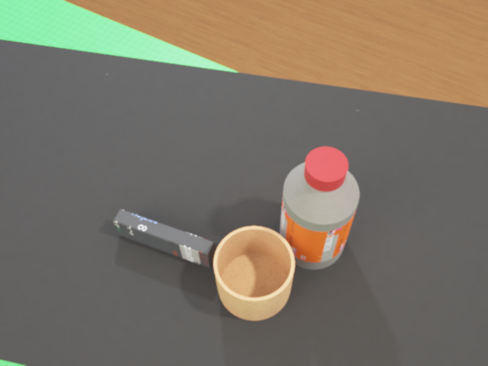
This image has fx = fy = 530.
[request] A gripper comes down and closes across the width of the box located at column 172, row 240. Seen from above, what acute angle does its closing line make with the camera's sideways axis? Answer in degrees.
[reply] approximately 67 degrees
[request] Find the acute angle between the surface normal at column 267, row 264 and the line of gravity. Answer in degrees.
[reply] approximately 0 degrees
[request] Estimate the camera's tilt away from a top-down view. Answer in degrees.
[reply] approximately 33 degrees
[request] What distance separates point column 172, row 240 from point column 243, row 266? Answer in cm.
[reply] approximately 7cm
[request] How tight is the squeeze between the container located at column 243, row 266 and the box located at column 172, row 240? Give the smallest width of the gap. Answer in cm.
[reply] approximately 1cm
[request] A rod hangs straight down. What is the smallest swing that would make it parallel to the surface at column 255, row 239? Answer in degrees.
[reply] approximately 0 degrees
